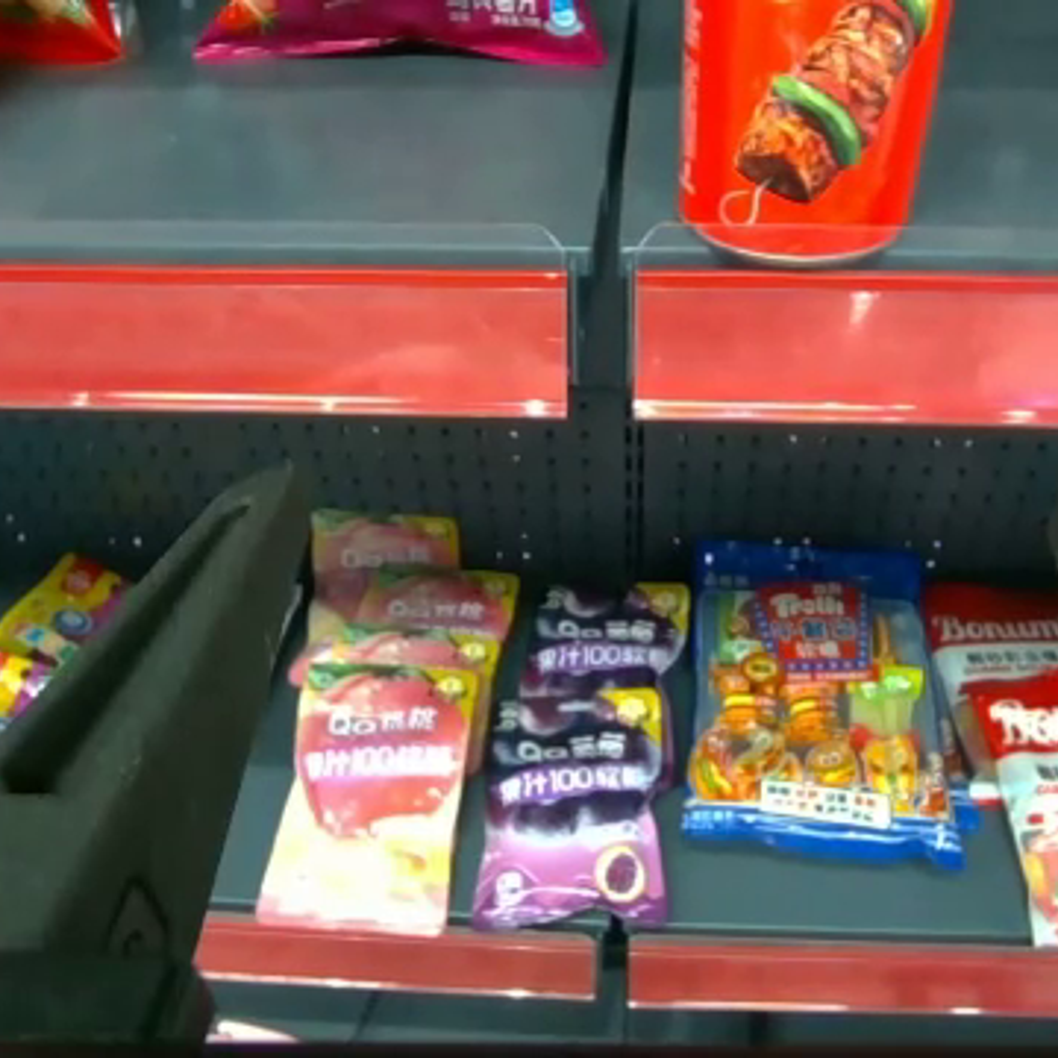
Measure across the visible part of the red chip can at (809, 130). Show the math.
Physical size: about 6.1 cm
Opposite edges: (682, 126), (923, 134)
Apparent size = sqrt((923 - 682)^2 + (134 - 126)^2) = 241 px
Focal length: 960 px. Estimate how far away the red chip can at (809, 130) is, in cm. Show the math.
Depth = focal length * physical size / apparent size = 960 * 6.1 / 241 = 24.3 cm
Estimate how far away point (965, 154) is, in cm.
30.2
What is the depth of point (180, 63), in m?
0.395
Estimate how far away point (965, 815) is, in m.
0.577
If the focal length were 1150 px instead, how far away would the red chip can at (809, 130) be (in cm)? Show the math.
Depth = focal length * physical size / apparent size = 1150 * 6.1 / 241 = 29.1 cm
